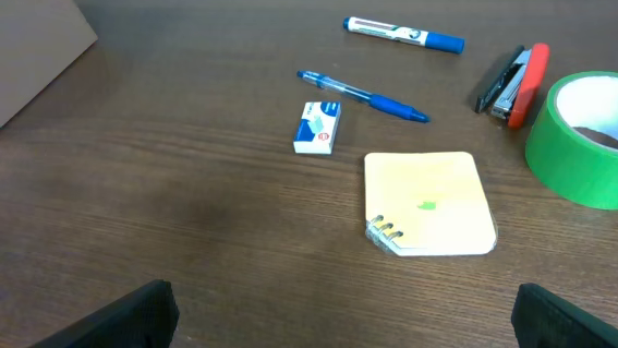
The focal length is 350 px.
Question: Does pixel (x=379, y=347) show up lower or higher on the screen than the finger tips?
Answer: Pixel (x=379, y=347) is lower in the picture.

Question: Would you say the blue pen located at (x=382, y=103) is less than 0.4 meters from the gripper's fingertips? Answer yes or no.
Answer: yes

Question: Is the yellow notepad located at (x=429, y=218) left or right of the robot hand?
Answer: Relative to the gripper, the yellow notepad located at (x=429, y=218) is on the right.

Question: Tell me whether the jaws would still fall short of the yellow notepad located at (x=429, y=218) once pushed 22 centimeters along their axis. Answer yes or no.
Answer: no

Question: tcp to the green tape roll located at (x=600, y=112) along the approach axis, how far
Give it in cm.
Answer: Measured along the approach axis, the fingertips are short of the green tape roll located at (x=600, y=112) by 20.0 centimeters.

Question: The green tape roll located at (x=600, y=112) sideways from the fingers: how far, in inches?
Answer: The side-to-side move that centers the gripper on the green tape roll located at (x=600, y=112) is 7.9 inches to the right.

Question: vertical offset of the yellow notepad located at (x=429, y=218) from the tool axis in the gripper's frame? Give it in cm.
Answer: The up/down move of the end effector in its own frame that lines it up with the yellow notepad located at (x=429, y=218) is 5.5 centimeters down.

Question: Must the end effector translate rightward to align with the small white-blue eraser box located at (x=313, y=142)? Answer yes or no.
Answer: no

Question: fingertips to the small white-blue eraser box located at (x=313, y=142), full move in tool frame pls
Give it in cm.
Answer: The fingertips will meet the small white-blue eraser box located at (x=313, y=142) after a gripper-frame move of 2.7 centimeters to the left, 2.8 centimeters down and 19.5 centimeters forward.

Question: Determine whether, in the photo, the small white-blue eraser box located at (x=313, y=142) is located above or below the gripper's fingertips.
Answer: In the photo, the small white-blue eraser box located at (x=313, y=142) is above the gripper's fingertips.

